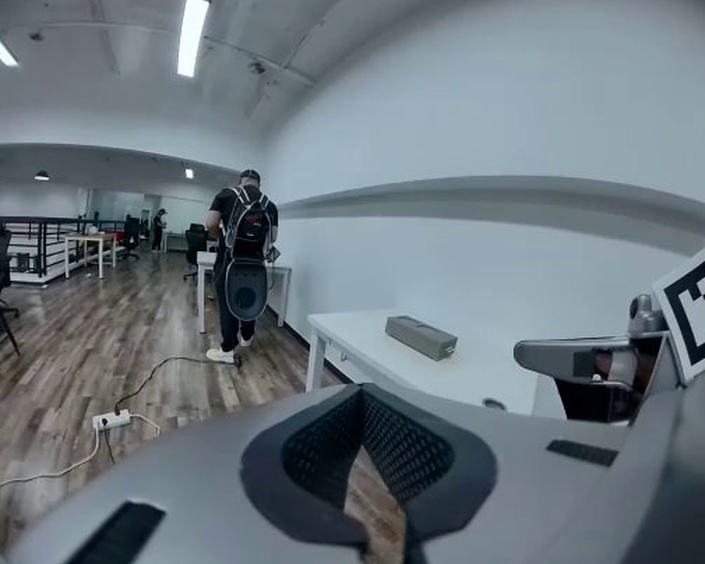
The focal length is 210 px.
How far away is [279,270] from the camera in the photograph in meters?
2.467

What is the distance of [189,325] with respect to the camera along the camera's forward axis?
2.062 m

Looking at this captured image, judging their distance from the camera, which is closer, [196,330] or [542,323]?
[542,323]

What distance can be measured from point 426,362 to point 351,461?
623mm

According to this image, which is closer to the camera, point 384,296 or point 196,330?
point 384,296

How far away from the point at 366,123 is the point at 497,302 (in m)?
1.558

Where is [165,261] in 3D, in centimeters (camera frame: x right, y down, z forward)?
(-455.9, -49.7, 417.4)

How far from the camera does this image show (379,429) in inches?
3.27

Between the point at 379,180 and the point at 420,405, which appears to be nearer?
the point at 420,405

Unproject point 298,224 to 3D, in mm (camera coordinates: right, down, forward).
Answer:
(-658, -700, 2454)

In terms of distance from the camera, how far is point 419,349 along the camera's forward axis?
2.313 ft

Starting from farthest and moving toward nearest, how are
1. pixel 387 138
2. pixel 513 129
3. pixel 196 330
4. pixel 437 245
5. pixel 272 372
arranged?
pixel 196 330, pixel 272 372, pixel 387 138, pixel 437 245, pixel 513 129

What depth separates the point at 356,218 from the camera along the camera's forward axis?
5.461ft

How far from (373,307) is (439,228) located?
2.281 feet

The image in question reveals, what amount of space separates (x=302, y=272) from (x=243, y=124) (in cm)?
323.9

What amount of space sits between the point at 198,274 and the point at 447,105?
8.248 ft

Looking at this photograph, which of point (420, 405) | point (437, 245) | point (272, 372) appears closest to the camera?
point (420, 405)

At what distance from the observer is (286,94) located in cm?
244.8

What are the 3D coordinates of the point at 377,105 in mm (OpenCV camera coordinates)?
(185, -1364, 1337)

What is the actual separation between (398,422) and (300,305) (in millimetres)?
2315

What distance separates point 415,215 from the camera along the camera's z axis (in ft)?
4.085

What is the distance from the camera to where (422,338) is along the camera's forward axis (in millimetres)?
705

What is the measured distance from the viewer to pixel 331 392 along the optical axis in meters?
0.095
